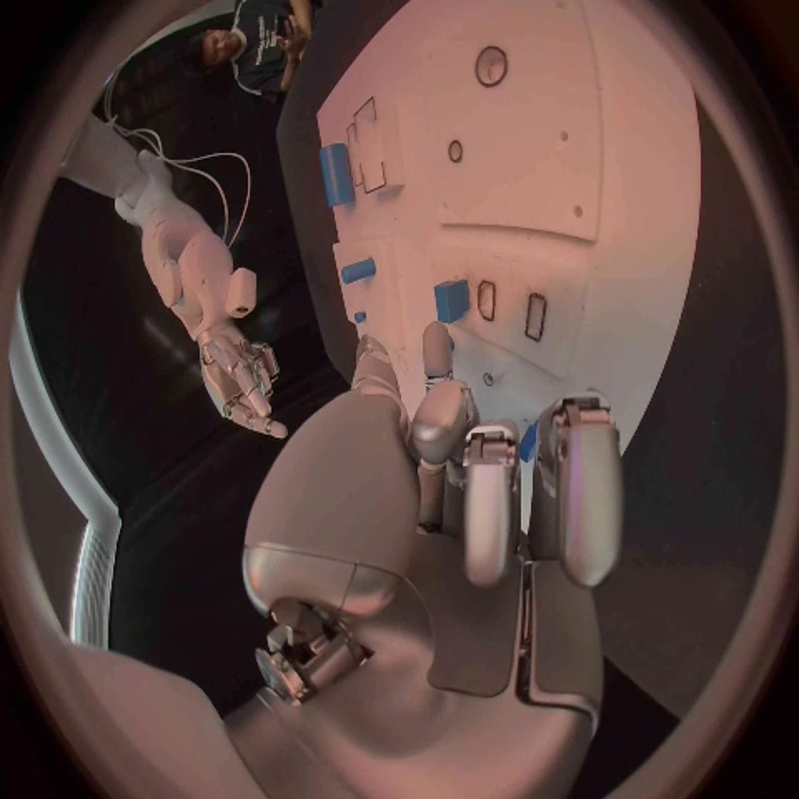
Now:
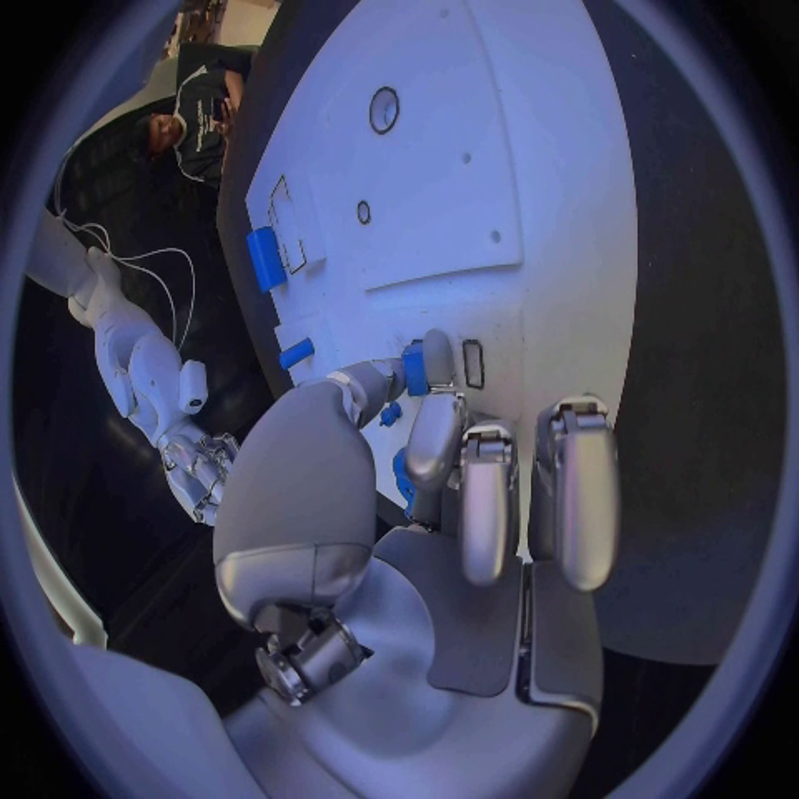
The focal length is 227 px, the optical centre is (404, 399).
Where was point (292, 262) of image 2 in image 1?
[368, 181]
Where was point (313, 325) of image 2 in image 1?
[378, 247]
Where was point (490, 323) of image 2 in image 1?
[558, 285]
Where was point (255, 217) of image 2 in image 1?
[326, 132]
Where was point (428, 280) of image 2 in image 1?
[507, 230]
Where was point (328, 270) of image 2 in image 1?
[404, 197]
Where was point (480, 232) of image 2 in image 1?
[564, 202]
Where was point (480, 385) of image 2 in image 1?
[537, 337]
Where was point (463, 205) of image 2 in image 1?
[553, 175]
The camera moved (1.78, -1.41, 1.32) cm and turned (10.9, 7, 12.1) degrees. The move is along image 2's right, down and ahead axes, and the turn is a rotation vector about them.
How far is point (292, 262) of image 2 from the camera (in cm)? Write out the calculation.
Match in image 1: (368, 181)
Lens distortion: too large to triangulate
Depth ≈ 17.5 cm
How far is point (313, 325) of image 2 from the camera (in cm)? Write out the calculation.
Match in image 1: (378, 247)
Lens distortion: too large to triangulate
Depth ≈ 21.6 cm
